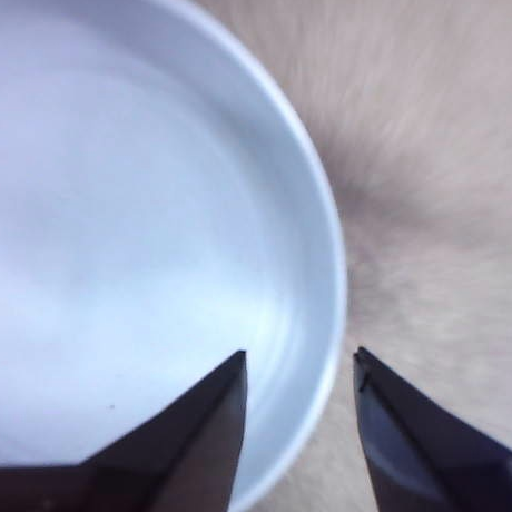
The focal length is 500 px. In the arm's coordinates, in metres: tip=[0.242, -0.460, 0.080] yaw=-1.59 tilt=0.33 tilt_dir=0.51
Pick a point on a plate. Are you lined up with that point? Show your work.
Plate: at (140, 224)
Where the gripper would land: (326, 344)
Error right in the image ≈ -0.071 m
Error up in the image ≈ 0.040 m
Image right, in the arm's axes = (cos(yaw), sin(yaw)) = (cos(-1.59), sin(-1.59)) = (-0.019, -1.000)
Image up, in the arm's axes = (-sin(yaw), cos(yaw)) = (1.000, -0.019)
Move = error right · image right + error up · image up = -0.071 · (-0.019, -1.000) + 0.040 · (1.000, -0.019) = (0.041, 0.070) m
Goal = tip + move = (0.242, -0.460) + (0.041, 0.070) = (0.283, -0.390) m
Distance to move = √(0.041² + 0.070²) = 0.081 m
Lined up (within 0.02 m)? 0.081 ≥ 0.02, so no
